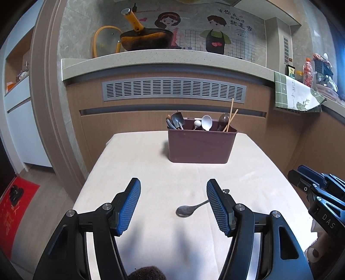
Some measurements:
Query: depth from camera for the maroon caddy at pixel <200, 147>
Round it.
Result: 35 cm
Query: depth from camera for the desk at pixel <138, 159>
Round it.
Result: 39 cm
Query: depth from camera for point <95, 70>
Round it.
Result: 38 cm
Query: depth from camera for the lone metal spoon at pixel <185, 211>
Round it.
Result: 24 cm
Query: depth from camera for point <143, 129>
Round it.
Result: 54 cm
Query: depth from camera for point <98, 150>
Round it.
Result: 58 cm
